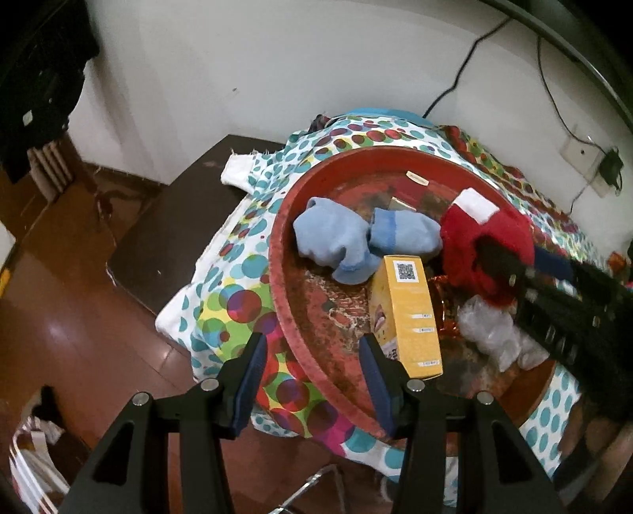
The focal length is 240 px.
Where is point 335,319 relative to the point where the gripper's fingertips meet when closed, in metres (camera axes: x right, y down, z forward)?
(0.019, 0.003, 0.063)

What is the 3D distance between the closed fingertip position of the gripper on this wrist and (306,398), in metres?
0.07

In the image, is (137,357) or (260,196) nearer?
(260,196)

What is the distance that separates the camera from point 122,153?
3.028ft

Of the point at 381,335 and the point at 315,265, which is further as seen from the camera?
the point at 315,265

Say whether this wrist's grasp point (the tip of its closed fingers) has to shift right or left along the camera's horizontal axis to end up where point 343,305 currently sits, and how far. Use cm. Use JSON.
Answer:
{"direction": "right", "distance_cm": 2.7}

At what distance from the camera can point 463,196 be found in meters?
0.23

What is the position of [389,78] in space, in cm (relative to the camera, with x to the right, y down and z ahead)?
(14.4, -36.2, 32.7)

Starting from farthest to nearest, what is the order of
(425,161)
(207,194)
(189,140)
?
(189,140), (207,194), (425,161)

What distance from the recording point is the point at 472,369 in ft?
0.57

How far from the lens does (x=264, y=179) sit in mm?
439

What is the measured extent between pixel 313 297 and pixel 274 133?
1.726 ft

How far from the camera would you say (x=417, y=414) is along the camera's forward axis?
61mm

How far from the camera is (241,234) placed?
0.28 meters

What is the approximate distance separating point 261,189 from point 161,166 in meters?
0.84

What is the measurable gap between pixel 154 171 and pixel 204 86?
68.1cm

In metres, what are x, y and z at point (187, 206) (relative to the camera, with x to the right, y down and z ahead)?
(-0.261, -0.139, 0.448)

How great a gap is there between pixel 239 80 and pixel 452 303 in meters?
0.64

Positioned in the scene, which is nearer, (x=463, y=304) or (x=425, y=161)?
(x=463, y=304)

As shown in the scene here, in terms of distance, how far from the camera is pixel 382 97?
367 mm

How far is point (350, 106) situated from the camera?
1.354 ft

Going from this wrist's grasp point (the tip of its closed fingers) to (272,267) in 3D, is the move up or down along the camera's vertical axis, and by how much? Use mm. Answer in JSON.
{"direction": "up", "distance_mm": 38}

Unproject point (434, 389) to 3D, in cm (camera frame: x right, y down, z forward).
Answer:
(4.3, 4.1, 7.0)

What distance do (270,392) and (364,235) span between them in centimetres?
14.2

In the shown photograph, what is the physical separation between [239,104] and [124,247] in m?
0.45

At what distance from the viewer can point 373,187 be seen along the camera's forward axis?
0.28m

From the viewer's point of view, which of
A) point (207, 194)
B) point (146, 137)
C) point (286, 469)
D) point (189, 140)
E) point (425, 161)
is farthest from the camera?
point (146, 137)
